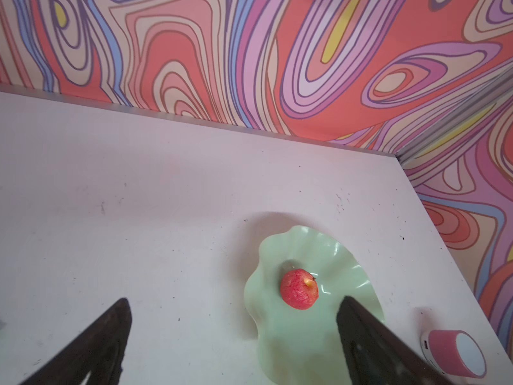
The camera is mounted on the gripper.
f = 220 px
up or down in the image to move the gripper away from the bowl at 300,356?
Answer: up
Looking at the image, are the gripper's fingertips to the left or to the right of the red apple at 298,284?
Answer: left
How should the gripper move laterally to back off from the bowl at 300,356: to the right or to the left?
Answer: left
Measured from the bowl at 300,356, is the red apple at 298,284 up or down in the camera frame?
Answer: up
